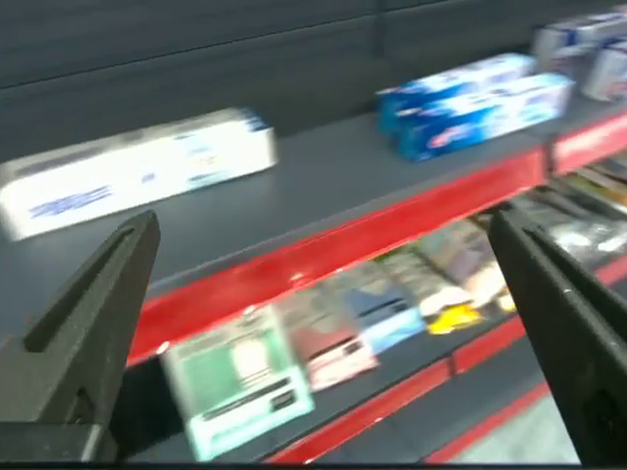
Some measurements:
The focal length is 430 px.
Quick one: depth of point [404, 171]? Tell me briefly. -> 412 millimeters from the camera.
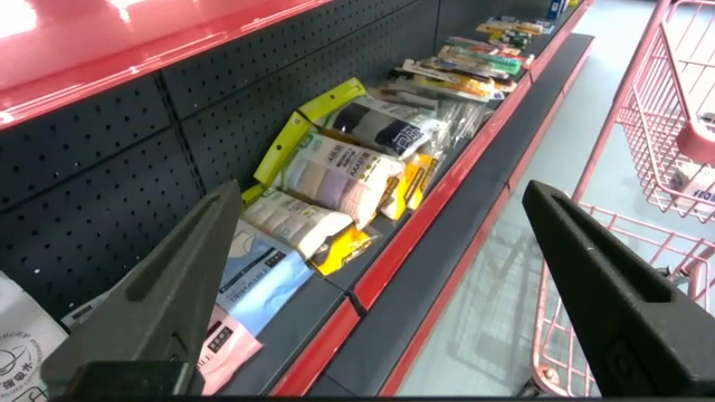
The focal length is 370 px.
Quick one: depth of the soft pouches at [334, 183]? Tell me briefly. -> 601 millimeters from the camera.
